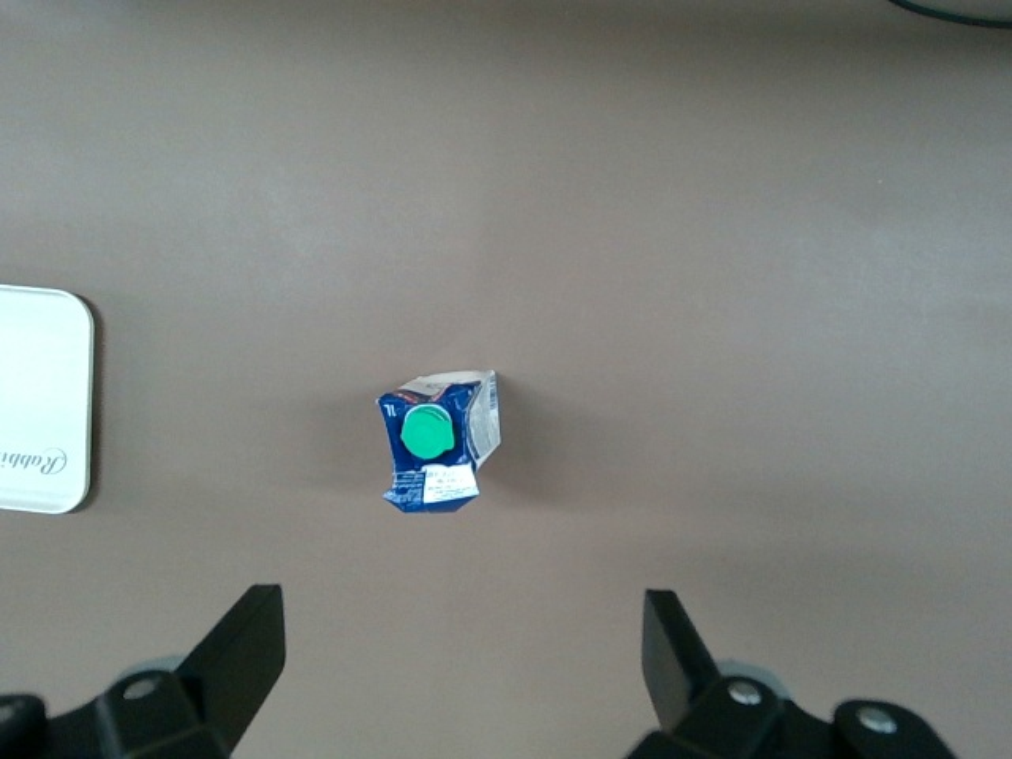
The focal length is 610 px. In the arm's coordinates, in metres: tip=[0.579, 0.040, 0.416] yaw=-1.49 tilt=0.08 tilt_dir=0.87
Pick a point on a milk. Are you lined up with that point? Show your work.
Milk: pixel (435, 443)
Going straight down, the gripper lands at: (519, 419)
Gap right in the image ≈ -0.045 m
Gap up in the image ≈ 0.009 m (measured parallel to the ground, though from here the point appears below the landing spot)
Image right, in the arm's axes = (cos(yaw), sin(yaw)) = (cos(-1.49), sin(-1.49)) = (0.081, -0.997)
Image up, in the arm's axes = (-sin(yaw), cos(yaw)) = (0.997, 0.081)
Move = gap right * image right + gap up * image up = -0.045 * (0.081, -0.997) + 0.009 * (0.997, 0.081) = (0.005, 0.046) m
Goal = tip + move = (0.579, 0.040) + (0.005, 0.046) = (0.584, 0.086) m
Distance to move = sqrt(0.005^2 + 0.046^2) = 0.046 m
Lined up (within 0.02 m)? 0.046 >= 0.02, so no
